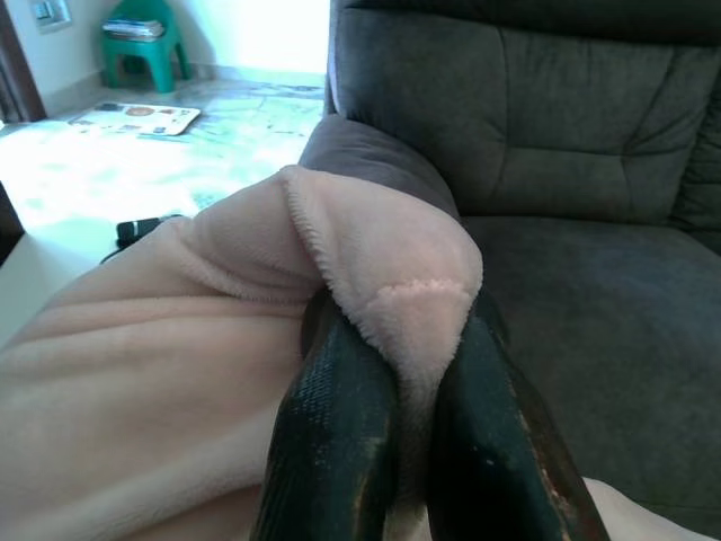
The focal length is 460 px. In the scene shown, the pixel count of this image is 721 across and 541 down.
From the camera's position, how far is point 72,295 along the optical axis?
114 millimetres

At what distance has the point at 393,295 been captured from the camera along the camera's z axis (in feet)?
0.204

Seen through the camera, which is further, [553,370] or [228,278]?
[553,370]

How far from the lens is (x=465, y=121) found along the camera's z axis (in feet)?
2.602

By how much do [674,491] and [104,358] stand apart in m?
0.578

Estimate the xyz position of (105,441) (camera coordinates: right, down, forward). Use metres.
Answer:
(-0.054, 0.037, 0.095)

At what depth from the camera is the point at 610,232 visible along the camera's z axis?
0.836 m

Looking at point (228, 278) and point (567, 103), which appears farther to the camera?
point (567, 103)

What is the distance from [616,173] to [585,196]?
0.074 m

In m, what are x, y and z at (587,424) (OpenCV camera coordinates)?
(0.241, 0.171, 0.489)

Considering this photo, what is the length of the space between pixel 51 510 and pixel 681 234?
40.85 inches

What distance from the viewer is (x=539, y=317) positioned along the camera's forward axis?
591 millimetres

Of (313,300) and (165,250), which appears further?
(165,250)

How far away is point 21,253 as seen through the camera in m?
0.809

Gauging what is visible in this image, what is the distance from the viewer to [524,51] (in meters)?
0.781

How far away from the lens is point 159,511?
0.084m

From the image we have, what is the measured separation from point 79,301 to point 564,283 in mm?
657

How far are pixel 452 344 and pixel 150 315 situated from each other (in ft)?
0.263

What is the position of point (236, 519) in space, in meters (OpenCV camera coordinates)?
(-0.024, 0.047, 0.084)

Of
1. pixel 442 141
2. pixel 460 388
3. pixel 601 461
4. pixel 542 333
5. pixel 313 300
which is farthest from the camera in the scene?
pixel 442 141

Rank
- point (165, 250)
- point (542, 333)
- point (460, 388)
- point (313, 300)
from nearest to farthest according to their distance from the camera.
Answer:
point (460, 388), point (313, 300), point (165, 250), point (542, 333)

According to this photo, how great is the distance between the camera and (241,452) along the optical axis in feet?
0.292

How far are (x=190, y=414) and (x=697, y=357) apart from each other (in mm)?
640
